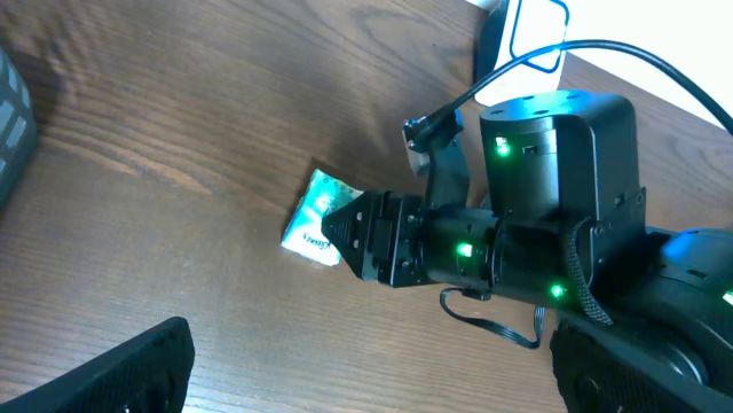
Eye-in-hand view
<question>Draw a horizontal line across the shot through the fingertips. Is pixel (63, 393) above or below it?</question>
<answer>In the shot, pixel (63, 393) is below the fingertips.</answer>
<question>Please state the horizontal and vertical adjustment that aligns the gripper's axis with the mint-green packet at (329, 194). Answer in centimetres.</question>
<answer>It's 3.7 centimetres left and 6.6 centimetres down.</answer>
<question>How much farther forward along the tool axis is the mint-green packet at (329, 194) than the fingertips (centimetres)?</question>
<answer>Around 23.8 centimetres to go.</answer>
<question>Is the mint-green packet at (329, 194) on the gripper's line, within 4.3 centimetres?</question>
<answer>no</answer>
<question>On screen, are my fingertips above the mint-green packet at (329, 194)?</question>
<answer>No.</answer>
